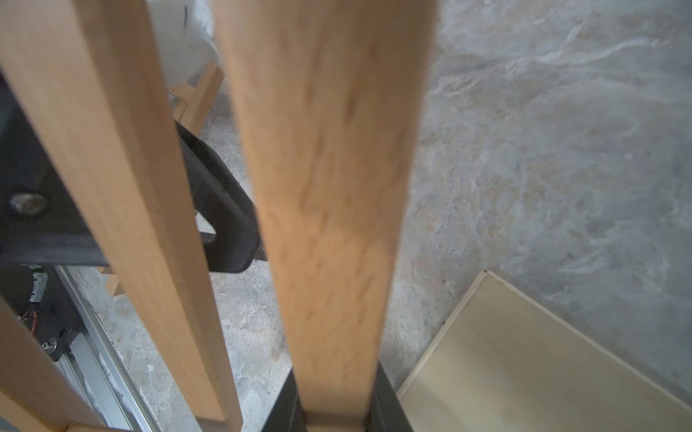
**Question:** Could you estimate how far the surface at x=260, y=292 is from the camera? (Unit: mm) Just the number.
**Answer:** 253

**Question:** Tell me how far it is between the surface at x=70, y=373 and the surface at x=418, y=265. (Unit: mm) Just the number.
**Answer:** 421

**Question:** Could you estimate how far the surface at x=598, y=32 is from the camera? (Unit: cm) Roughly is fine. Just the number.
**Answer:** 22

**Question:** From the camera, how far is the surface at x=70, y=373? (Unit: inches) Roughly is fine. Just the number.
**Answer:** 11

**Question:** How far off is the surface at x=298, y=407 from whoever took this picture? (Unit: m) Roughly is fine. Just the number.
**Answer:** 0.07

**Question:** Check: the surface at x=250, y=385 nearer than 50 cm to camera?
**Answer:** yep

